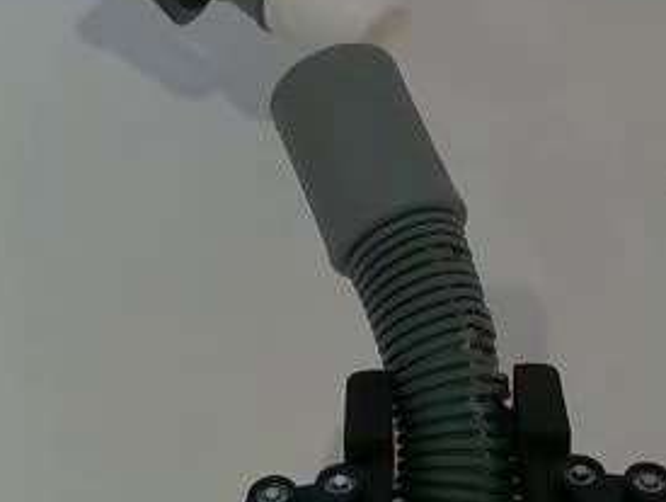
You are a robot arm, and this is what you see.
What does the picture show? A grey ribbed hose with a smooth cuff sits between two black gripper fingers over a plain pale surface, with a white object partly visible at the top.
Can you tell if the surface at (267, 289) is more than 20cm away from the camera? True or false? true
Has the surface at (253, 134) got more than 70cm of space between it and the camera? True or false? false
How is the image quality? Dim and slightly blurry
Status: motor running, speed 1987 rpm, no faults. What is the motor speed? 1987 rpm
